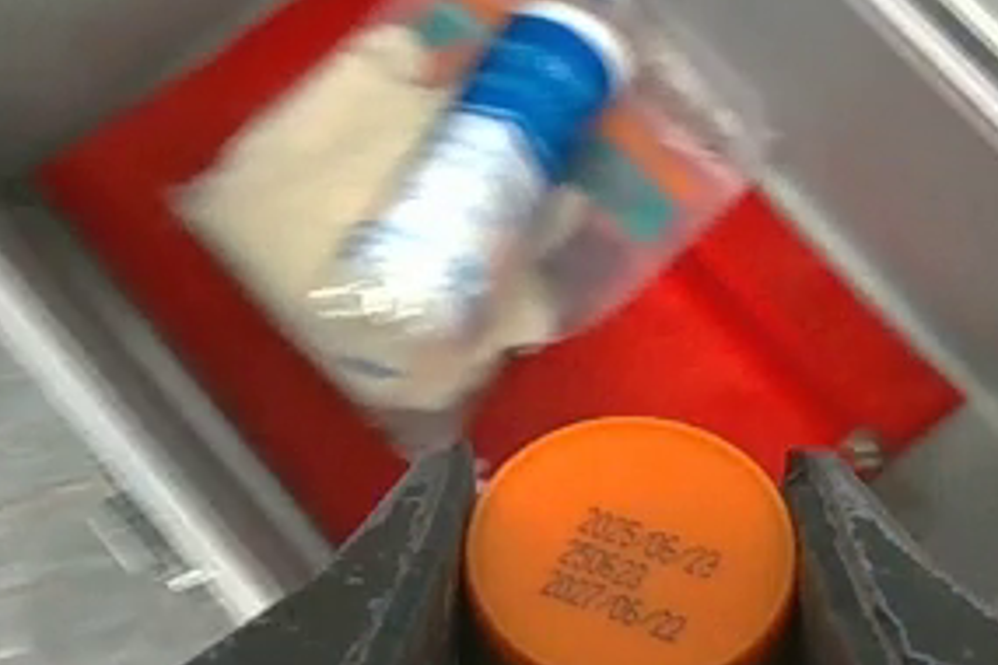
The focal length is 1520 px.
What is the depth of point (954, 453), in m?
0.368
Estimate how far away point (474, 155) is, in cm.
33.0
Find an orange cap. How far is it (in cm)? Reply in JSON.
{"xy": [632, 523], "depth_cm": 12.2}
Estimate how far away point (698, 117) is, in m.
0.372
